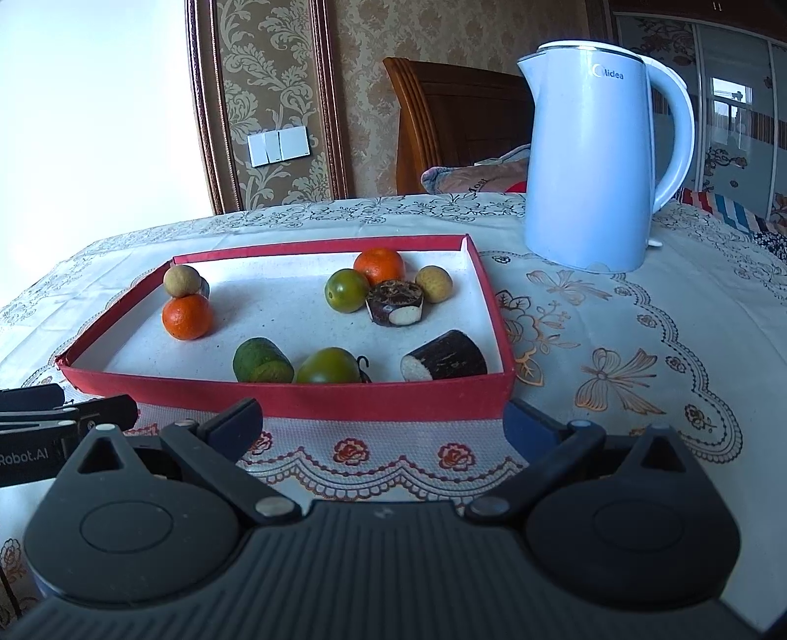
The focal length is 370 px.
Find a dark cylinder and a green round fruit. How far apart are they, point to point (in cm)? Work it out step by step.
Dark cylinder: at (445, 356), depth: about 18.5 cm
Green round fruit: at (346, 291), depth: about 27.4 cm
Gap across the image: about 7.1 cm
Depth gap = 27.4 - 18.5 = 8.9 cm
Straight-line distance = sqrt(gap across the image^2 + depth gap^2) = sqrt(7.1^2 + 8.9^2) = 11.4 cm
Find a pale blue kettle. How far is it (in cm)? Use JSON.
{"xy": [598, 163], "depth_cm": 28.4}
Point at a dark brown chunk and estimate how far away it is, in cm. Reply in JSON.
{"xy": [395, 302], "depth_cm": 25.4}
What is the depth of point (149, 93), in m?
0.673
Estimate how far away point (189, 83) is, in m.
0.706
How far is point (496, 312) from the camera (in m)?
0.219
